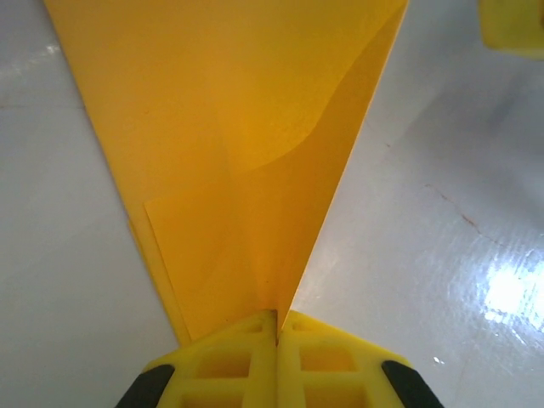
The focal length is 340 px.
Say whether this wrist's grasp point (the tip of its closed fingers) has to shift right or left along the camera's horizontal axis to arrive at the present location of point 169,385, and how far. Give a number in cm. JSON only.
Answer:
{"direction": "left", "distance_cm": 2.0}

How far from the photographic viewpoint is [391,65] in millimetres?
139

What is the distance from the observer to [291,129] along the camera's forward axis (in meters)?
0.11

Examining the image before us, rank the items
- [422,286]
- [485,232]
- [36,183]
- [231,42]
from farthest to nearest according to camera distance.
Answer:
[485,232] > [422,286] > [231,42] > [36,183]

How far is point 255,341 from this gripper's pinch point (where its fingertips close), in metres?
0.02

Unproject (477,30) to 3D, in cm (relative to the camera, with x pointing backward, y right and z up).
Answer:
(-17.1, 10.6, 9.0)

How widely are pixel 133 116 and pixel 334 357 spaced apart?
0.08 meters

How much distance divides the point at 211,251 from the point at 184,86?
0.160 feet

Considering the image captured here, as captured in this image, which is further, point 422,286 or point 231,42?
point 422,286

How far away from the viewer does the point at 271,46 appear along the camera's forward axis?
0.11 meters

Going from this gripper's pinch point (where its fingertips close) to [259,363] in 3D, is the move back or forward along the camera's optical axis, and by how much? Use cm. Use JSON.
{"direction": "back", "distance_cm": 2.9}

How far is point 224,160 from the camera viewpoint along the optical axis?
0.10 m

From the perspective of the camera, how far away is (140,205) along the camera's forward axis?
88 mm

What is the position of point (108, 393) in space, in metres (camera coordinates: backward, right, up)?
(-0.080, -0.040, -0.046)

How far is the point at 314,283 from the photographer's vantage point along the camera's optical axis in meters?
0.11

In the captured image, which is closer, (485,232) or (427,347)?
(427,347)

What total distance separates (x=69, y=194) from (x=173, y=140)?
30 mm

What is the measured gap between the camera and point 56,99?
84mm

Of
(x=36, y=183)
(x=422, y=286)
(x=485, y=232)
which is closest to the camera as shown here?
(x=36, y=183)

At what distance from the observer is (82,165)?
0.276 feet

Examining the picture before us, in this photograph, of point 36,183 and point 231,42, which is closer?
point 36,183

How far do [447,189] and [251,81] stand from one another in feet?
0.31

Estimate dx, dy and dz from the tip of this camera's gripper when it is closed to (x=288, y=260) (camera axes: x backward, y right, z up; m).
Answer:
(-0.012, 0.003, 0.017)

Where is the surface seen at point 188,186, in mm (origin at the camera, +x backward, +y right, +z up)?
(-94, -24, 5)

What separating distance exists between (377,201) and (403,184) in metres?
0.02

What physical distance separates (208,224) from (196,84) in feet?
0.14

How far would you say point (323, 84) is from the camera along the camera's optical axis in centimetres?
12.2
